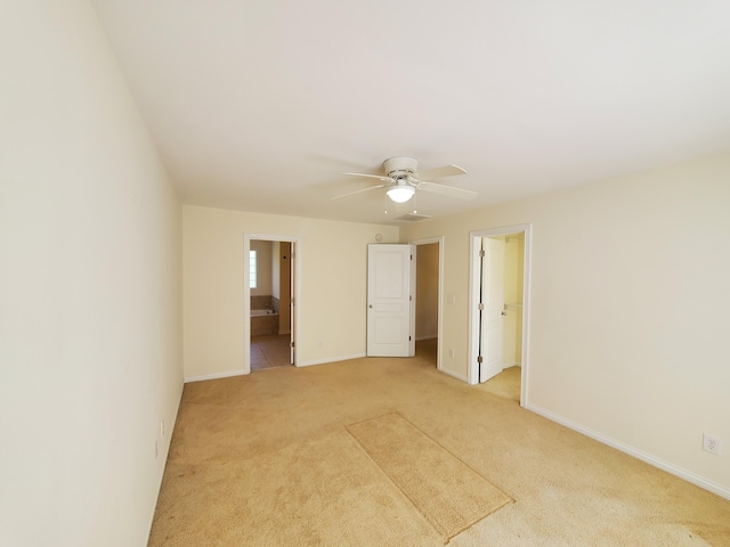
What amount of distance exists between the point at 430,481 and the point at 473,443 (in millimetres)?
674

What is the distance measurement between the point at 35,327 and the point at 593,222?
3.56 metres

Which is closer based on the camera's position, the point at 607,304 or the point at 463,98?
the point at 463,98

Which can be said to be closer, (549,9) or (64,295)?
(64,295)

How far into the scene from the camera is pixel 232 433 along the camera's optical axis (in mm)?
2680

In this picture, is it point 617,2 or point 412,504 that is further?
point 412,504

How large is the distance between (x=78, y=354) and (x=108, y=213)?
1.87ft

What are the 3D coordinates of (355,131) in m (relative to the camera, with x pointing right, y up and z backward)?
(-0.06, 0.86, -1.76)

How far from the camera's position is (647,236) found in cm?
239

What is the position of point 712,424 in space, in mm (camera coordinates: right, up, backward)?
(2496, -1086, -2096)

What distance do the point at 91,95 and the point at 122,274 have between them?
0.71m

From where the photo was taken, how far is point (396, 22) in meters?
1.01

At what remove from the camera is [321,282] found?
470 cm

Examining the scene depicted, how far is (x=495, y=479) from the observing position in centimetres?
215

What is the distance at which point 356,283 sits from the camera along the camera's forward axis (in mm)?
5027

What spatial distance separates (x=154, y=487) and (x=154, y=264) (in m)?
1.43

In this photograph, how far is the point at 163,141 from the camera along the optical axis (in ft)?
6.41

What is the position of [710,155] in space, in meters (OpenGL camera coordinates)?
(2.46, 0.84, -2.08)

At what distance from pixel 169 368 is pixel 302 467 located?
1464 millimetres

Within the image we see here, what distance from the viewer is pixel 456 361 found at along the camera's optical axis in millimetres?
4176

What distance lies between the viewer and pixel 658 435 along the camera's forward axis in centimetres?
234

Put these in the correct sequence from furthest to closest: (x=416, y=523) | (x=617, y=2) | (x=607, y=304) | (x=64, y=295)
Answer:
1. (x=607, y=304)
2. (x=416, y=523)
3. (x=617, y=2)
4. (x=64, y=295)

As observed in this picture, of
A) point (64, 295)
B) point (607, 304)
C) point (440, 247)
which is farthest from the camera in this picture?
point (440, 247)
